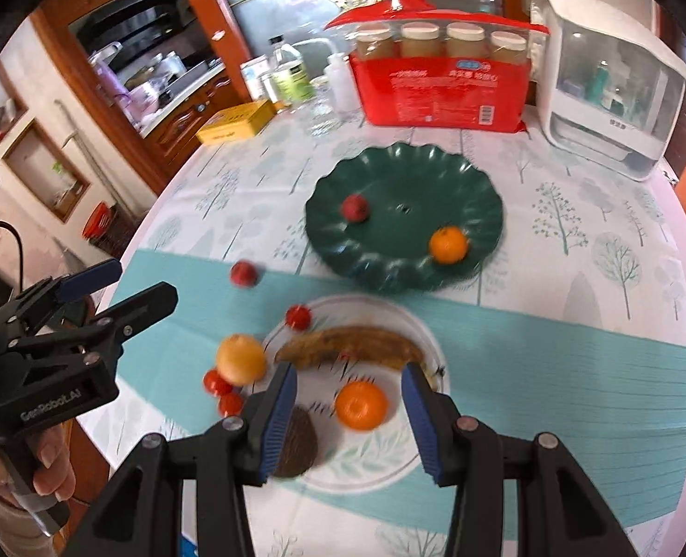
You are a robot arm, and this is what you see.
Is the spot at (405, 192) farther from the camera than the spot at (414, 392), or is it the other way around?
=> the spot at (405, 192)
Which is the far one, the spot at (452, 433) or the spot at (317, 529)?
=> the spot at (317, 529)
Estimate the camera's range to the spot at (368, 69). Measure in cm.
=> 34.7 cm
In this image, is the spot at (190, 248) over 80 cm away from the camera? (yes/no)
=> no
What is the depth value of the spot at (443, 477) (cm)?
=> 5.9 cm
